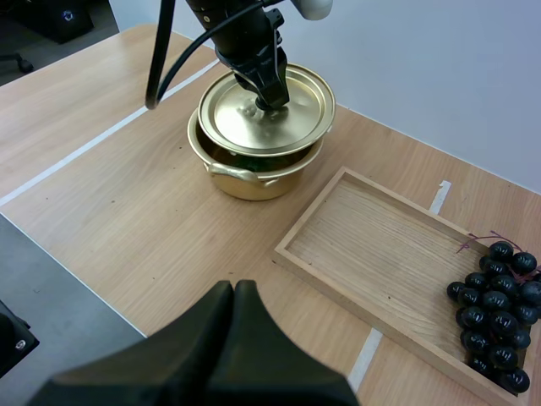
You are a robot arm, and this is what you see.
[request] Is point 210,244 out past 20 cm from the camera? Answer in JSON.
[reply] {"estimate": true}
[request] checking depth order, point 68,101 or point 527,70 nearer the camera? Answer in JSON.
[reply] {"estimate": "point 527,70"}
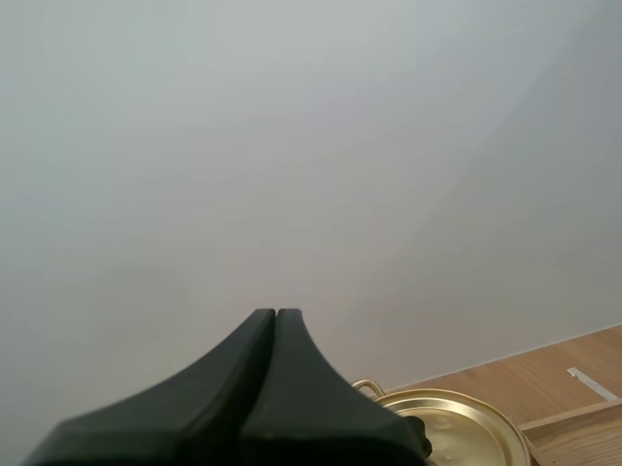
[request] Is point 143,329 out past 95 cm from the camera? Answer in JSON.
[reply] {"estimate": false}
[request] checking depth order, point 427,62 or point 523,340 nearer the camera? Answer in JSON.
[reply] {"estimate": "point 427,62"}
